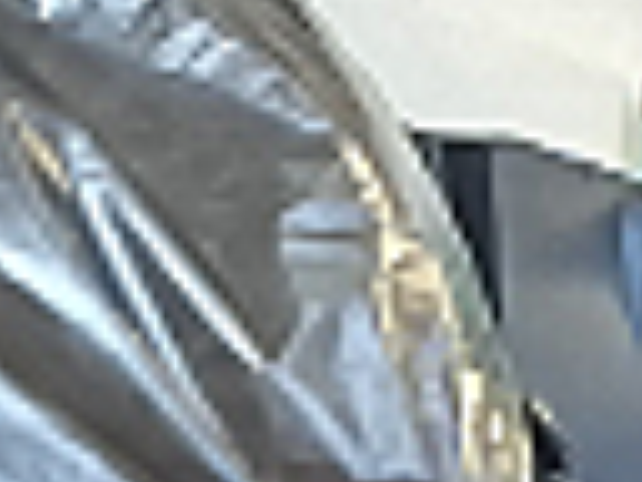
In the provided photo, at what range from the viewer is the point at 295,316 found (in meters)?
0.137

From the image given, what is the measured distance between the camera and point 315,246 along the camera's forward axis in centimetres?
14.4

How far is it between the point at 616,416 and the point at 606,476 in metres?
0.046

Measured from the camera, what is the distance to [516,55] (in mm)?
1089

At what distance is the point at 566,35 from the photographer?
113.9 centimetres

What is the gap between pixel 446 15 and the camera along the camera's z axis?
3.416ft

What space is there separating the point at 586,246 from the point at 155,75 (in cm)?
60.8

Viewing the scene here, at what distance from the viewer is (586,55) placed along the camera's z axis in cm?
115.2

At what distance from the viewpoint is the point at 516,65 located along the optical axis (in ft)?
3.563

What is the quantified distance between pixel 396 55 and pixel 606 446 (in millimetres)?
485

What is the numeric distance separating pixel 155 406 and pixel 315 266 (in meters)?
0.034

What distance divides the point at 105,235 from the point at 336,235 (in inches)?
1.44

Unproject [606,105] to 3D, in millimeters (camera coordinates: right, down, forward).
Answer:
(341, -162, 1155)

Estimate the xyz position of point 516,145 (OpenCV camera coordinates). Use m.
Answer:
(0.144, -0.071, 0.707)

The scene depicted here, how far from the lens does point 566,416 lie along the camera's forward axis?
0.664 m

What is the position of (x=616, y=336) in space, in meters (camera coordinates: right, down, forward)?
(0.220, 0.073, 0.712)

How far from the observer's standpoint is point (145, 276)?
0.133 m

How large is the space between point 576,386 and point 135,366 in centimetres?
59.5
